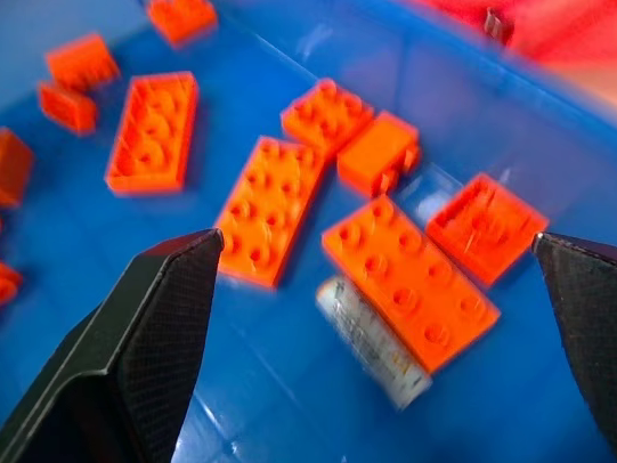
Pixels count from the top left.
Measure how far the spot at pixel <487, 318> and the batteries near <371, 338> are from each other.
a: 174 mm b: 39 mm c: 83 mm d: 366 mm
b
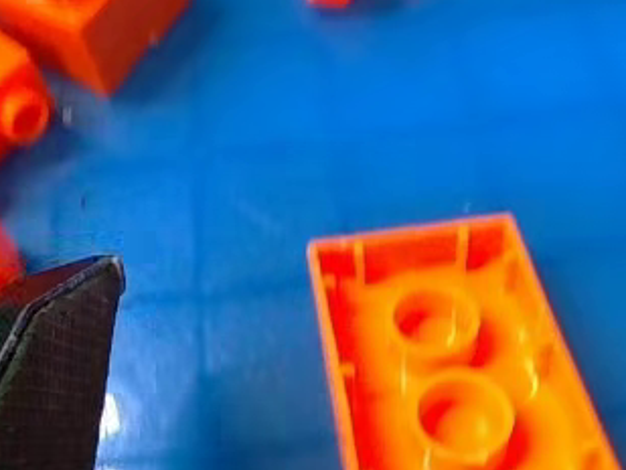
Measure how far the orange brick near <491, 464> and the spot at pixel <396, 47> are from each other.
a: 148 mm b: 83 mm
b
